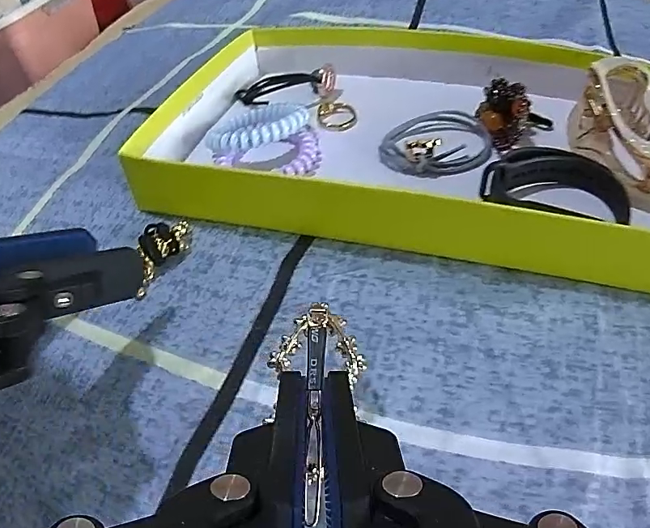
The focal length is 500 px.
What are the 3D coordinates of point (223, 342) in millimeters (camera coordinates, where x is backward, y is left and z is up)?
(-175, 36, -28)

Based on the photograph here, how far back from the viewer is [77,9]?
121.4 centimetres

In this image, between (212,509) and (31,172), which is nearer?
(212,509)

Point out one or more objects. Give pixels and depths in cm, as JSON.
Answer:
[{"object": "gold hair clip", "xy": [318, 347], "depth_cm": 13.5}]

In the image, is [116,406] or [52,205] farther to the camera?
[52,205]

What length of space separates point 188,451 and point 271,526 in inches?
3.32

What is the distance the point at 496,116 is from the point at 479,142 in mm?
17

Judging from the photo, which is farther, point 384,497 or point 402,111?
point 402,111

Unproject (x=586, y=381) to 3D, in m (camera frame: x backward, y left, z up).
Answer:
(-0.148, -0.088, -0.039)

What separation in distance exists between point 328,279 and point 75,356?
10.4 cm

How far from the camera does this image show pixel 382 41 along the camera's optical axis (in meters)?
0.28

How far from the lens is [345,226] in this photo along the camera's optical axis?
0.19 m

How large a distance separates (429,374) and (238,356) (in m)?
0.07

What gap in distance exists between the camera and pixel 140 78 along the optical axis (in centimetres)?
34.8

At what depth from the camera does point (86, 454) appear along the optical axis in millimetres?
147

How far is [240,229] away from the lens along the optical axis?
0.706 feet

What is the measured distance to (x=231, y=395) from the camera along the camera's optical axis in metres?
0.16

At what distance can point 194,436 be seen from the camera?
0.15m
